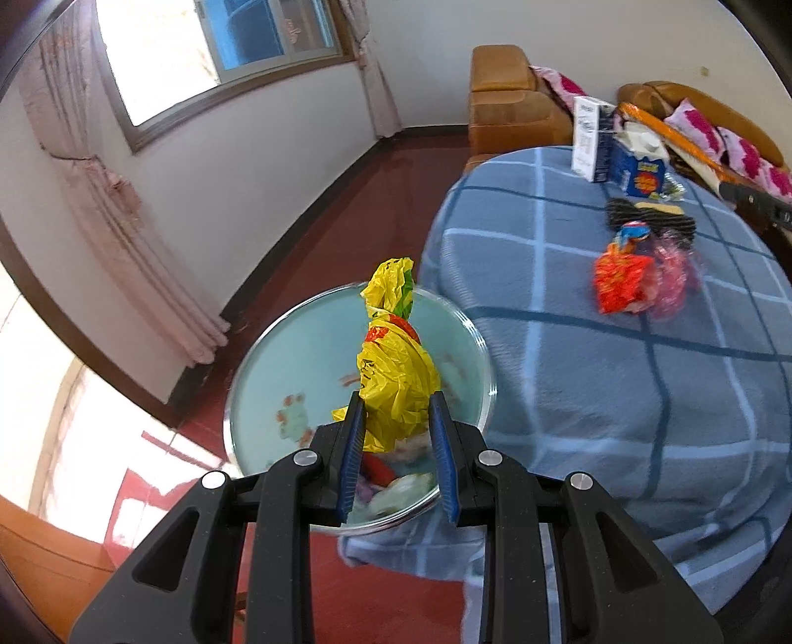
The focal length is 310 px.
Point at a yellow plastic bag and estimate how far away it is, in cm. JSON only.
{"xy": [400, 376], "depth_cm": 12.0}
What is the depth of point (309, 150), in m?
1.488
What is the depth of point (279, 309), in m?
1.243
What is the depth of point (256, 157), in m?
1.146
